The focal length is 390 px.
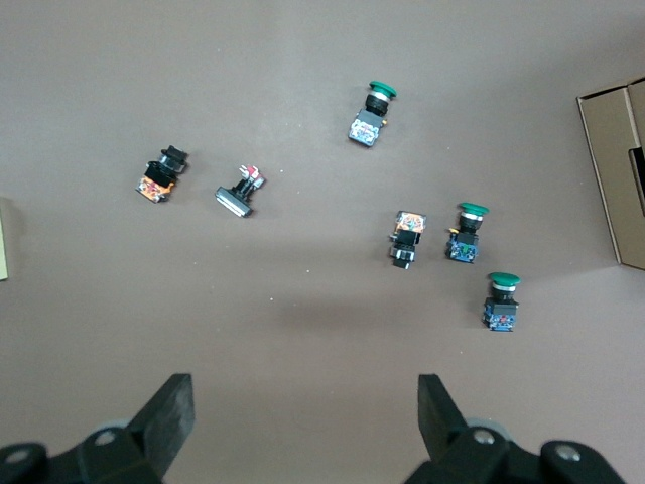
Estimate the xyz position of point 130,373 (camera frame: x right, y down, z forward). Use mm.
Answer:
(-296, 198, 588)

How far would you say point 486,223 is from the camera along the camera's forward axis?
54.4 cm

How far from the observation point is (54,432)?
1.986ft

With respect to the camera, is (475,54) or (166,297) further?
(166,297)

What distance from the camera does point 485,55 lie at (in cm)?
51.1

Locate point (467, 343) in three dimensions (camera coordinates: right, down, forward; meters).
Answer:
(0.209, 0.147, 0.572)

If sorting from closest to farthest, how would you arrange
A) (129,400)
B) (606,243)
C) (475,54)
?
1. (475,54)
2. (606,243)
3. (129,400)

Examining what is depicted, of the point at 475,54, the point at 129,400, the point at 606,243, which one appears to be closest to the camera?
the point at 475,54

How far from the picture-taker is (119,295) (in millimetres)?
569

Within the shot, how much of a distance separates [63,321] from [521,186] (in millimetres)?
690

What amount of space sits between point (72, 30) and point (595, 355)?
865mm

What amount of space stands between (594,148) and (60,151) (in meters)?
0.728

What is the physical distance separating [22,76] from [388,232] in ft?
1.776

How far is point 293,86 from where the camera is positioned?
520mm

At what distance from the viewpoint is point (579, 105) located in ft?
1.696

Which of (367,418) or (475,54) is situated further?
(367,418)

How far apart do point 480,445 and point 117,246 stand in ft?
1.872

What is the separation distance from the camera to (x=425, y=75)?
51.6 cm

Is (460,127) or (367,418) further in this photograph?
(367,418)

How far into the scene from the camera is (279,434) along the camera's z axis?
0.599 meters

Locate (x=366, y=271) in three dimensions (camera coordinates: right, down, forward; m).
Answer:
(0.059, 0.040, 0.558)

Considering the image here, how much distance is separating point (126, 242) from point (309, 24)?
0.393 metres

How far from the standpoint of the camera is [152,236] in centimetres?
55.4
